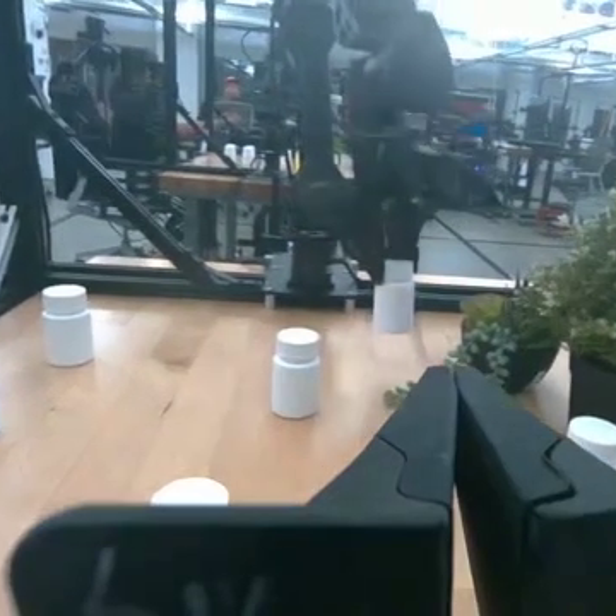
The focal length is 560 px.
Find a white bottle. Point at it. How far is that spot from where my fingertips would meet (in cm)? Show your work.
Where the fingertips would meet: at (445, 403), depth ≈ 10.9 cm
White bottle: at (67, 317), depth ≈ 50.5 cm
Forward = object depth − fingertip depth = 50.5 − 10.9 = 39.6 cm
Right of the fingertips ≈ -30.7 cm
Down from the fingertips ≈ -1.0 cm
Total distance = √(forward² + right² + down²) = √(39.6² + (-30.7)² + (-1.0)²) = 50.1 cm
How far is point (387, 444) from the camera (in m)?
0.073
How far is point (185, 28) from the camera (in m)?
2.150
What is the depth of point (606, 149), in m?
4.611
